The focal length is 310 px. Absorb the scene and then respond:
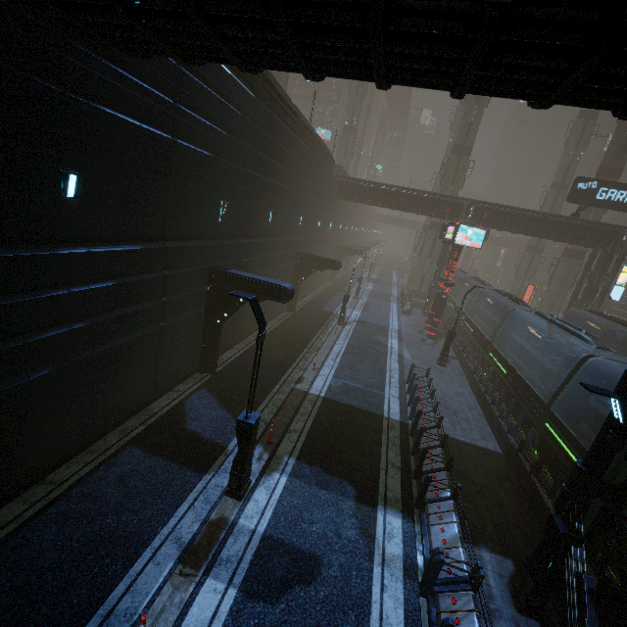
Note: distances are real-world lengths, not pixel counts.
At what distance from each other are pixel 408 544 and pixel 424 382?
9.12m

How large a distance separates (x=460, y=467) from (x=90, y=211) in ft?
46.8

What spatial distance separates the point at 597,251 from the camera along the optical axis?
1203 inches

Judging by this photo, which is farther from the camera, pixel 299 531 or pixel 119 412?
pixel 119 412

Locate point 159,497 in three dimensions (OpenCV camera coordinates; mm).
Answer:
(-4049, 4820, 8227)

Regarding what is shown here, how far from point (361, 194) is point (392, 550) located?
98.6 feet

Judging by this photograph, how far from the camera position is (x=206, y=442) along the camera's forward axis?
10.4 metres

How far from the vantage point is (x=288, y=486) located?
9.36m

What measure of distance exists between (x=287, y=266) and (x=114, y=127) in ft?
52.5

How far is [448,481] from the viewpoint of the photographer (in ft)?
32.3

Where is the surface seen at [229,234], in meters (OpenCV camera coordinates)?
(-3.82, -3.59, 14.29)

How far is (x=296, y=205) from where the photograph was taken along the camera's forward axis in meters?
22.1

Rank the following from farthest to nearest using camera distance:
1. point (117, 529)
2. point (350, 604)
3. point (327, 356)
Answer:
point (327, 356) → point (117, 529) → point (350, 604)

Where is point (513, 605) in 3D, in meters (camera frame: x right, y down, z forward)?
(4.73, 6.90, 7.40)

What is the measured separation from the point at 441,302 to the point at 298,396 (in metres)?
15.5

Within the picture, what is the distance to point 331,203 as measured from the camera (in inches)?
1257

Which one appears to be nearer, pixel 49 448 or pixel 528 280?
pixel 49 448

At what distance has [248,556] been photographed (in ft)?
23.9

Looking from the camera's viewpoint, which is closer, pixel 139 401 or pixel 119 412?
pixel 119 412

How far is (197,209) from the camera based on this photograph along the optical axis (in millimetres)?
11555

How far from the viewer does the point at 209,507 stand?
825cm

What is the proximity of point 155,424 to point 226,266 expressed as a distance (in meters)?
7.11

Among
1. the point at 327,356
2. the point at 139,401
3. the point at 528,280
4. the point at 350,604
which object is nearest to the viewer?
the point at 350,604
